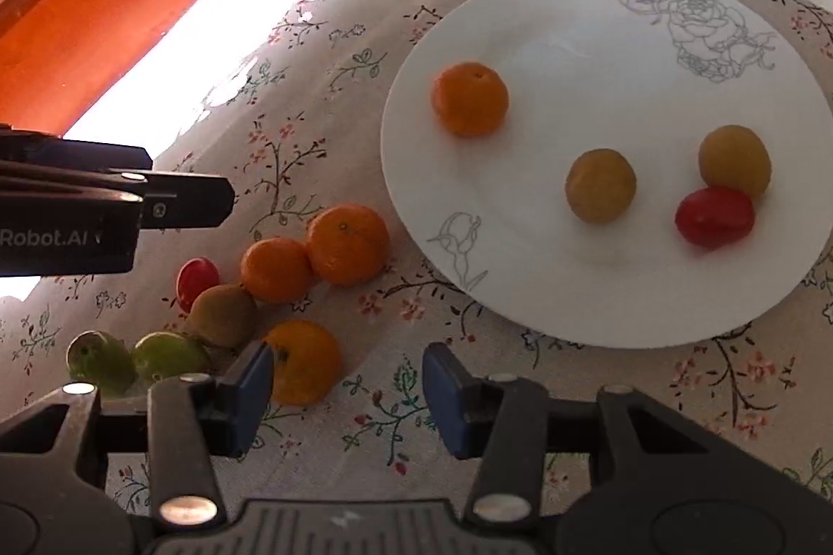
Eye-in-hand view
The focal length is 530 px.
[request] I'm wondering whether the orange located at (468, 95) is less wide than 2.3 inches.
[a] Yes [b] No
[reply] [a] Yes
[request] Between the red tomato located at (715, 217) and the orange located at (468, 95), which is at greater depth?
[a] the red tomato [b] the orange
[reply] [b] the orange
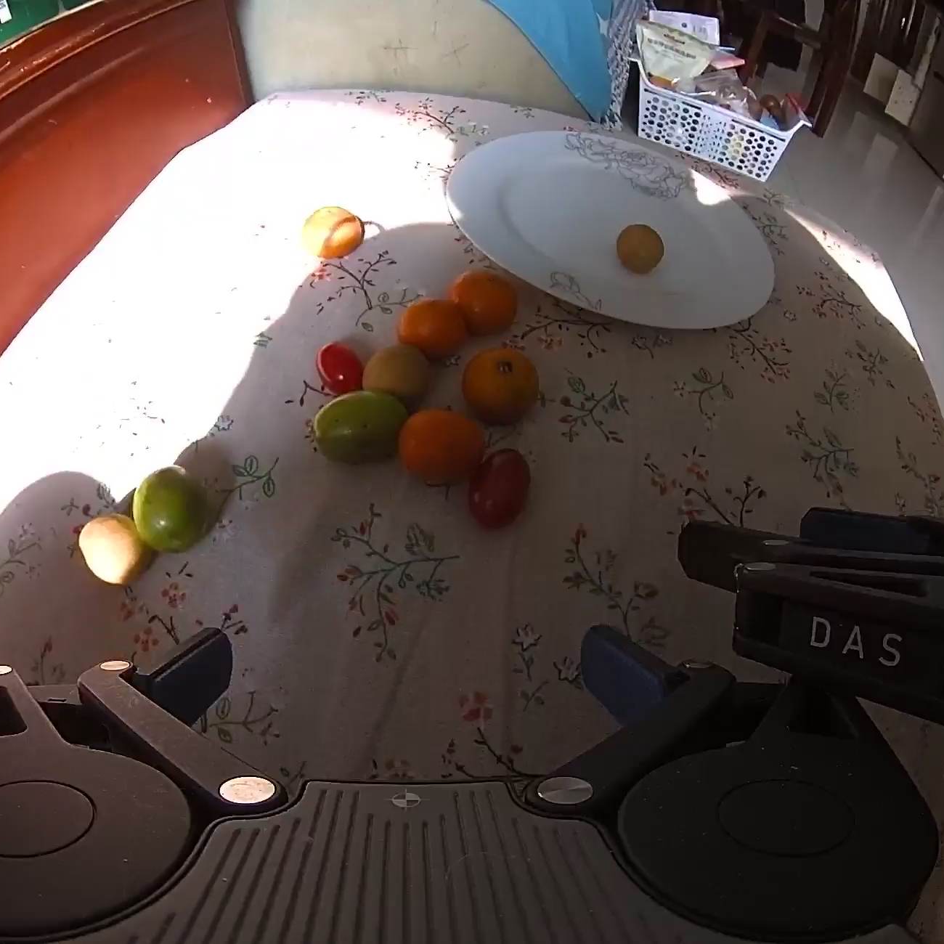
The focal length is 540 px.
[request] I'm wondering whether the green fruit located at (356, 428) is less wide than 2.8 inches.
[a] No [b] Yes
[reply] [b] Yes
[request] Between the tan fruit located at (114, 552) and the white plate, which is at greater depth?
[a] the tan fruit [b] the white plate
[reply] [b] the white plate
